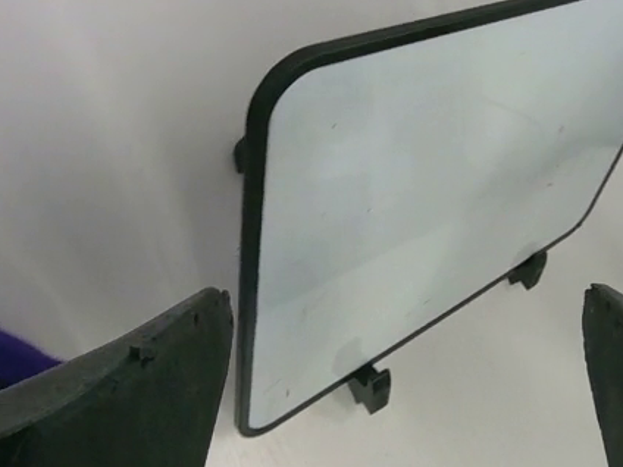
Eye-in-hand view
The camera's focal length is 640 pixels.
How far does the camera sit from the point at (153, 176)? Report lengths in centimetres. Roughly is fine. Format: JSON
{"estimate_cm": 35}
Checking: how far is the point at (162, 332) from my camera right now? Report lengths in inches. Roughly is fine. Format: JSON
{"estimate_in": 4}
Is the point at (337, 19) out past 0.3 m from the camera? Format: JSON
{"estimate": true}
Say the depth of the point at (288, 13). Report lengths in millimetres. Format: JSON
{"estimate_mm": 420}
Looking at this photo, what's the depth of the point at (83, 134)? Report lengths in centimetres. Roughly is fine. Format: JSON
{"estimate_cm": 34}
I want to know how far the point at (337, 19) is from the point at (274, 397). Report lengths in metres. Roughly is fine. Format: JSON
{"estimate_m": 0.26}
